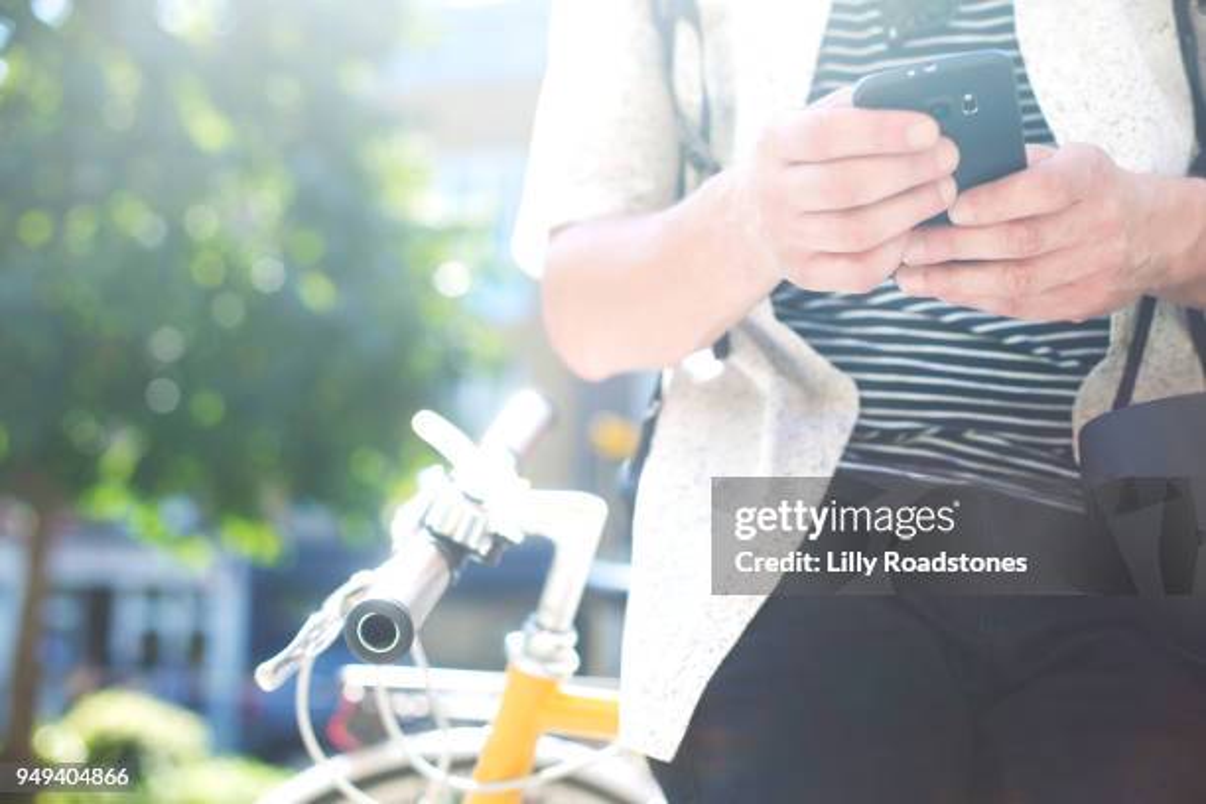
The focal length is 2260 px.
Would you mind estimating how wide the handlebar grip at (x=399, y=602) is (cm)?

The width across the handlebar grip at (x=399, y=602) works out to 4 cm.

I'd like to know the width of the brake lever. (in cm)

Side to side, the width of the brake lever is about 2 cm.

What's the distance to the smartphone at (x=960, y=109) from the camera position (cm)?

The image puts the smartphone at (x=960, y=109) at a depth of 126 cm.

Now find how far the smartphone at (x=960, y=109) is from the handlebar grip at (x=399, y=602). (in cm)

In the real scene, the handlebar grip at (x=399, y=602) and the smartphone at (x=960, y=109) are separated by 46 cm, point to point.

